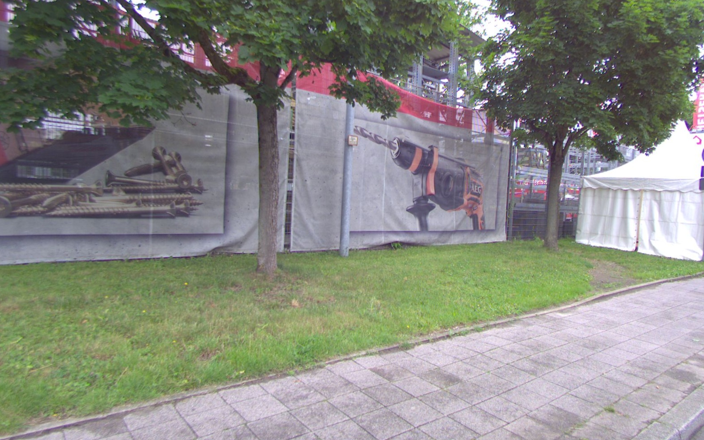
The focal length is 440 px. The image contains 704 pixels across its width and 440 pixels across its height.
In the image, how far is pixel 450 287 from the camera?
6935 mm

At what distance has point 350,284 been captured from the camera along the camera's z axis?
6.62m

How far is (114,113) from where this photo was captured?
170 inches

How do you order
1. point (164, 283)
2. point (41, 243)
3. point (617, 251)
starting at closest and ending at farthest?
point (164, 283) → point (41, 243) → point (617, 251)

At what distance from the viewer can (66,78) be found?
15.2ft

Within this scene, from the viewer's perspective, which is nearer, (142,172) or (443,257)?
(142,172)

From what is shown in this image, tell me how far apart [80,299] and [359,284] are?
3540 mm

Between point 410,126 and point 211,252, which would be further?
point 410,126

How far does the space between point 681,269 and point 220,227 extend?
396 inches

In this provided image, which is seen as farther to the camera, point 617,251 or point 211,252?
point 617,251

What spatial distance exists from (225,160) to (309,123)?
204 centimetres

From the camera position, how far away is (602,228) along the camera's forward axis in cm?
1459

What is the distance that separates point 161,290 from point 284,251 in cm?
398

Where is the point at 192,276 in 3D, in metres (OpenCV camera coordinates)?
(-2.26, 0.77, 6.44)

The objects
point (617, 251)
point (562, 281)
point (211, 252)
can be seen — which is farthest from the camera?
point (617, 251)

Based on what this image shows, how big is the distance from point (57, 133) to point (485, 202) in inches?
423

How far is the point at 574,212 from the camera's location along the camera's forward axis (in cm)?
1678

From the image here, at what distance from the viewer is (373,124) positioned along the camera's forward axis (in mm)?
10635

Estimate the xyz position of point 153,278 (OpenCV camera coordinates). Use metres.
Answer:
(-2.64, 0.76, 6.09)

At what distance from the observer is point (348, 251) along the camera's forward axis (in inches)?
377

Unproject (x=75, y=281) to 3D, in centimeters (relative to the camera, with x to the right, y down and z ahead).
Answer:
(-340, 73, 568)

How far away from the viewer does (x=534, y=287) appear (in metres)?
7.05

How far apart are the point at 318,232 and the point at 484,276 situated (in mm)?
3753
